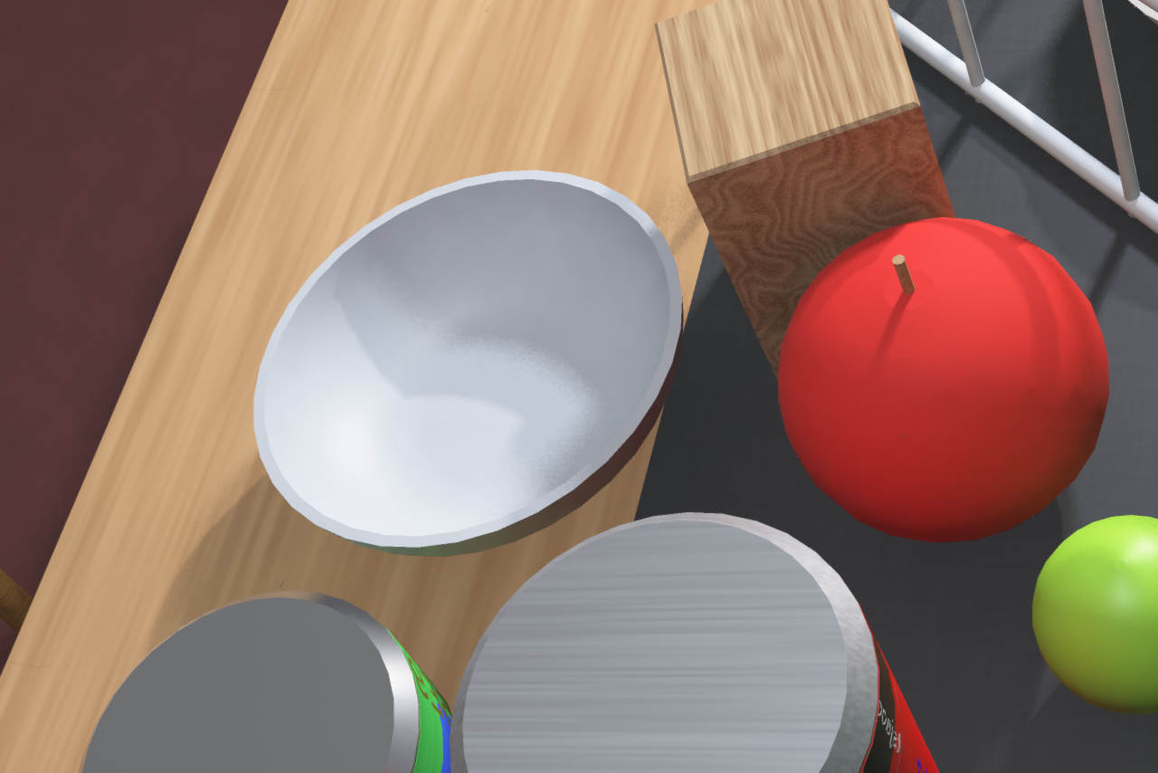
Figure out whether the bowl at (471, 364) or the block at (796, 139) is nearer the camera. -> the block
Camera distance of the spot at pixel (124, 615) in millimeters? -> 534 millimetres
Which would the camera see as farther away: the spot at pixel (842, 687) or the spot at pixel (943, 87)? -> the spot at pixel (943, 87)
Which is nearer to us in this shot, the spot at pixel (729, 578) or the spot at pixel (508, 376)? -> the spot at pixel (729, 578)
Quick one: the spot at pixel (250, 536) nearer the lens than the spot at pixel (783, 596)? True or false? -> false
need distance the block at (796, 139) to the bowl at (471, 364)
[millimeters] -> 132 millimetres
